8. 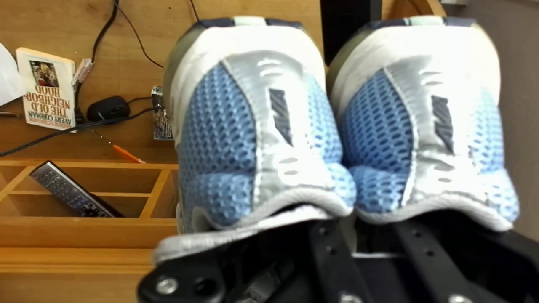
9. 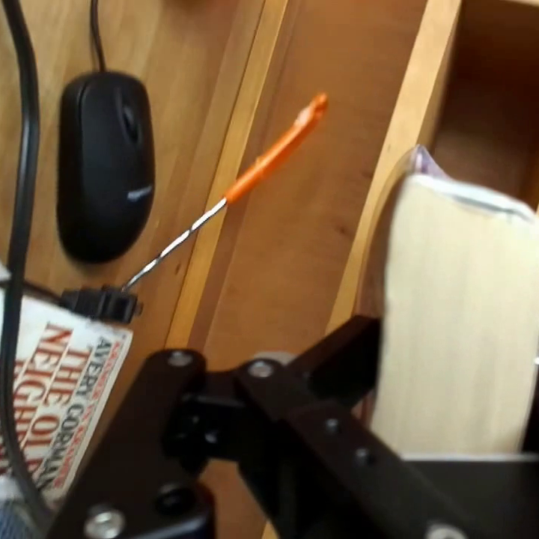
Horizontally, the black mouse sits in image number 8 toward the left.
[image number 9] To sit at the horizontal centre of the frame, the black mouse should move right.
